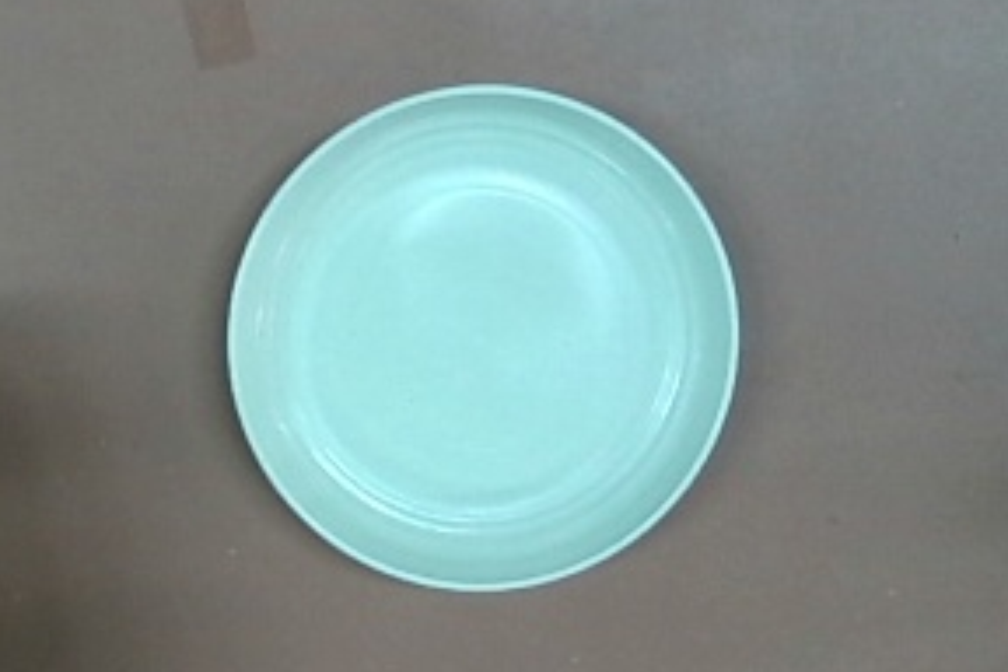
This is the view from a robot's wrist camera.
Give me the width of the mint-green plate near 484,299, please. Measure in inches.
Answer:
I'd put it at 7.8 in.
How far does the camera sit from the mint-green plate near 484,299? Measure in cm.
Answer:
Looks like 54.4 cm.
